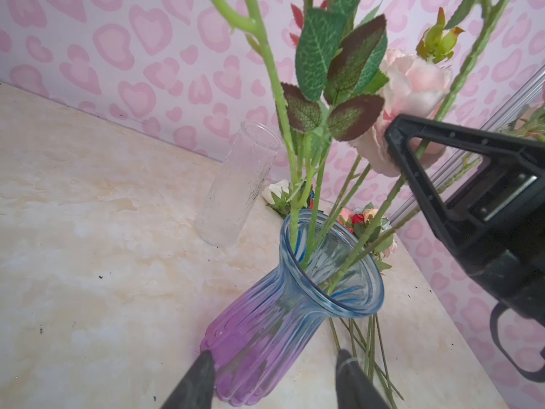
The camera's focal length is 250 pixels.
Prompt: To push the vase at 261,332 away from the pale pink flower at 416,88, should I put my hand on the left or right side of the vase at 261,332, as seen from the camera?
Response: right

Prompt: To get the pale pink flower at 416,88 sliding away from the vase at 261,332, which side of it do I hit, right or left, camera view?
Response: left

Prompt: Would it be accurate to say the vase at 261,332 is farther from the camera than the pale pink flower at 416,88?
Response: yes

